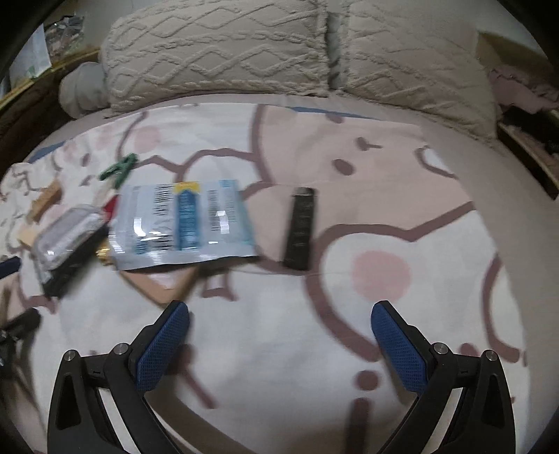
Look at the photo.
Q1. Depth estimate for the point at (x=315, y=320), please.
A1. 112 millimeters

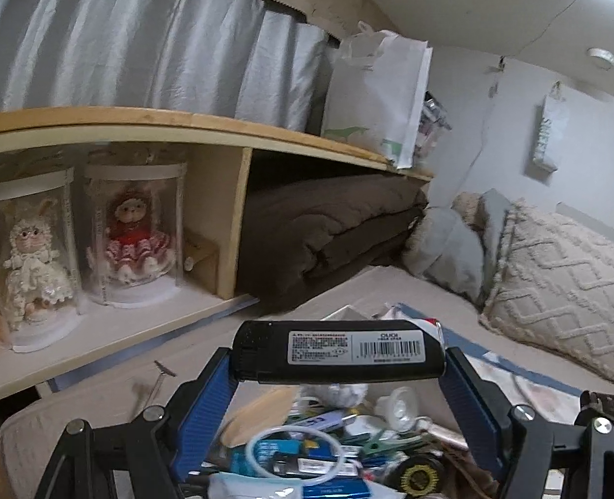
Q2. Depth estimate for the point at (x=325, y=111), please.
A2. 871 millimeters

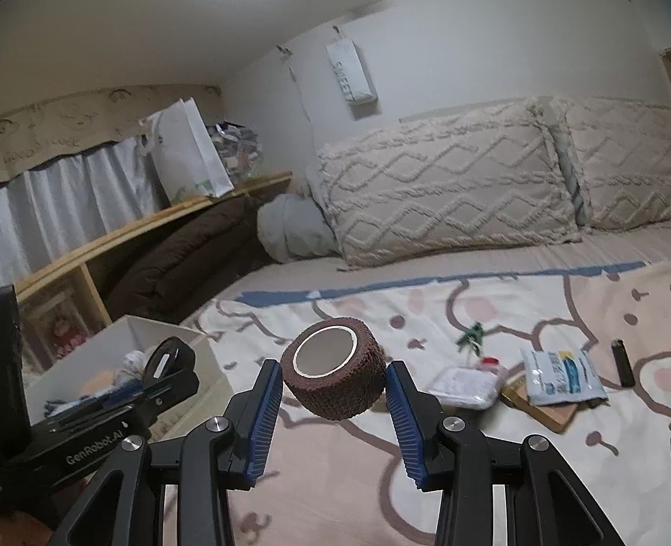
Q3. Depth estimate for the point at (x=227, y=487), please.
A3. 61 millimeters

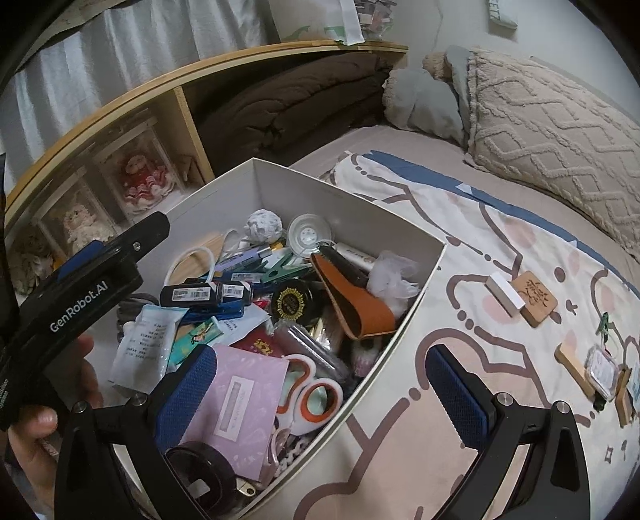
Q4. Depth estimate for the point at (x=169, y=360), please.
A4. 174 millimeters

